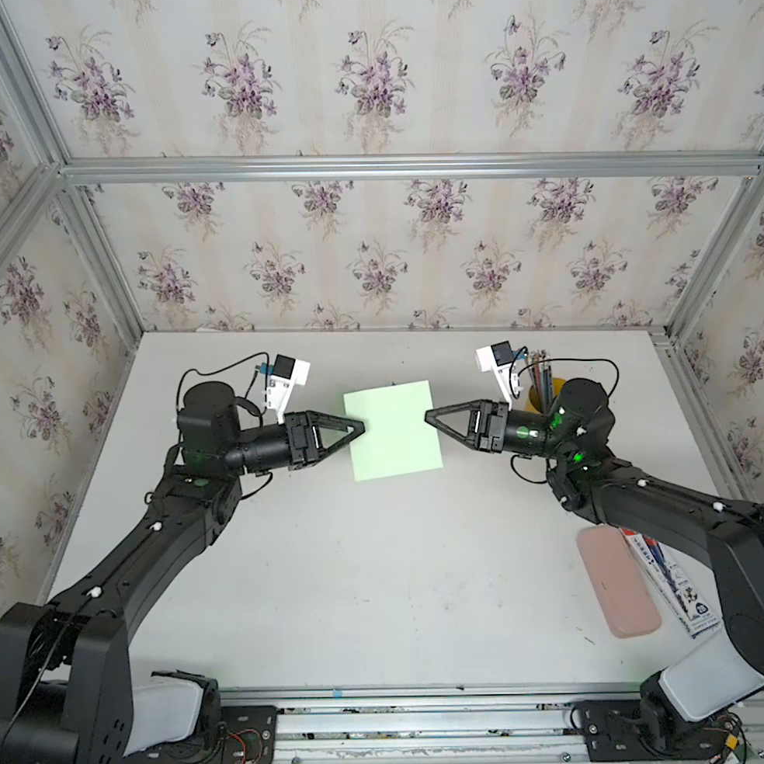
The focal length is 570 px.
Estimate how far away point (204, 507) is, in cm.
60.0
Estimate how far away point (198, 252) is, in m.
1.123
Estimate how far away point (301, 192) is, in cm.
103.9
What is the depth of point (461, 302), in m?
1.221
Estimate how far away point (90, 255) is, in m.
1.068
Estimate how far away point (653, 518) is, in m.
0.582
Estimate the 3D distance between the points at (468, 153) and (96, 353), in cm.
80.3
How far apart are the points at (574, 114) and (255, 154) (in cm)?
54.0
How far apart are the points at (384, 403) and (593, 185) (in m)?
0.607
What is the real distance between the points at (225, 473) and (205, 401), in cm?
8.6
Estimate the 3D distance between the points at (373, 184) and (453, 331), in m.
0.384
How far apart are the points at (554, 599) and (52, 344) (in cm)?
92.8
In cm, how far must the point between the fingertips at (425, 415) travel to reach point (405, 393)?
4.0
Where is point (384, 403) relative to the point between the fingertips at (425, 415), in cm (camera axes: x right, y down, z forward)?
-5.4, -1.6, 1.1
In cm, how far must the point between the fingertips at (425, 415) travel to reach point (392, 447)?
6.1
